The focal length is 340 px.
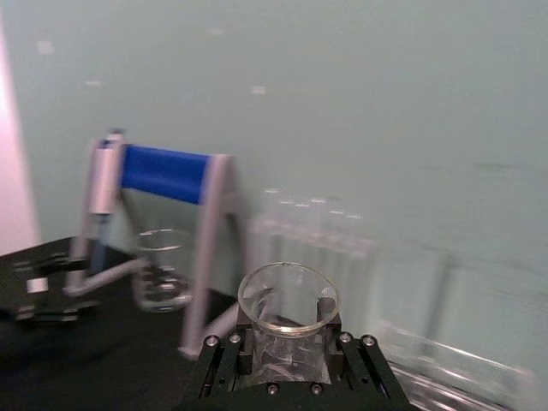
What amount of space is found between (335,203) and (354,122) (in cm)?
11.2

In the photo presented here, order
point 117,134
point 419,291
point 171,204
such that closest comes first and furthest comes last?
point 419,291 → point 117,134 → point 171,204

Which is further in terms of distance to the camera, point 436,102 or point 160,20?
point 160,20

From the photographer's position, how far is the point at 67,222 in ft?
2.943

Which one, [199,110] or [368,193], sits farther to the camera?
[199,110]

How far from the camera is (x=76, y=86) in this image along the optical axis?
0.731 m

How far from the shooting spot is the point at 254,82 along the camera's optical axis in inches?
19.36

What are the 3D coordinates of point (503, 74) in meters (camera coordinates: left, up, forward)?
(-0.230, 0.131, 0.332)

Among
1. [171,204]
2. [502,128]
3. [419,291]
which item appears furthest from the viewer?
[171,204]

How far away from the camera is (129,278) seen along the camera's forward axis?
664 millimetres

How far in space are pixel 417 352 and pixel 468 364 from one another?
5.8 centimetres

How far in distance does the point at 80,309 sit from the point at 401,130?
43.0cm

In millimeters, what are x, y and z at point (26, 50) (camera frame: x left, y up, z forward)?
(594, 376, 811)

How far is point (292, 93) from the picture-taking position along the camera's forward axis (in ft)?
1.520

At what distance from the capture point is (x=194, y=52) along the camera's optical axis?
0.538 meters

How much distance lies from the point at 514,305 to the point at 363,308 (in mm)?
177

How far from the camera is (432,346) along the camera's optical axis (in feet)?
1.397

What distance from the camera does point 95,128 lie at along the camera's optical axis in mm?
728

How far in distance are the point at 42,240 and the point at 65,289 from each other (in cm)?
51.9

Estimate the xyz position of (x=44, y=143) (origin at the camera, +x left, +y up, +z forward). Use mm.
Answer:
(589, 161, 864)

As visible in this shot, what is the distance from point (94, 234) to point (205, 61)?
0.340m

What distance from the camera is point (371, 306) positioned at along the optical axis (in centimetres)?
47.0

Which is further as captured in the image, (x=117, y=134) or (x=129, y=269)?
(x=129, y=269)
